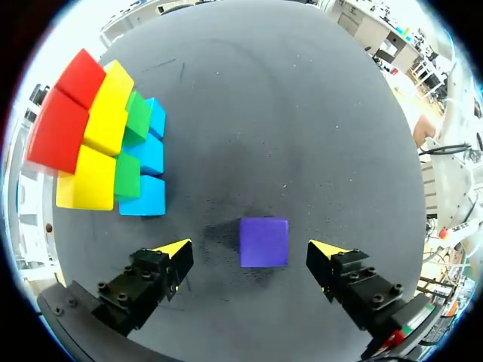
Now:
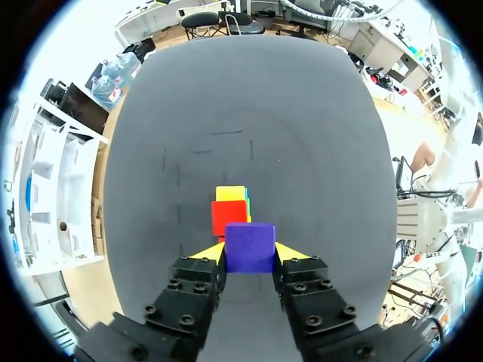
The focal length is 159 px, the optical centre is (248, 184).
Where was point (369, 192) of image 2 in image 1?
[374, 118]
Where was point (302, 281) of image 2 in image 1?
on the gripper
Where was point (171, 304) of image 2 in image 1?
on the gripper
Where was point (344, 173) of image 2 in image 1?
[327, 86]
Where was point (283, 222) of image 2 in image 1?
[219, 152]
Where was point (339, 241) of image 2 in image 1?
[344, 193]
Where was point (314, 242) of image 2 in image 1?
[289, 192]
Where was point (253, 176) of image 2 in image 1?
[178, 95]
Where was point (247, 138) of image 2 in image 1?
[181, 62]
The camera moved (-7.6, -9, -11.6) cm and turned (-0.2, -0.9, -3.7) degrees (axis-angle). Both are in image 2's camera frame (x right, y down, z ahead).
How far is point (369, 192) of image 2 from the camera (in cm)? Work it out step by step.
Same point in image 1: (374, 118)
Lens distortion: too large to triangulate
Depth by eye ~ 25.4 cm
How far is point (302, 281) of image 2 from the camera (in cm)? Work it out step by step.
Same point in image 1: it moves with the camera, so can't triangulate
Depth by eye ~ 6.8 cm
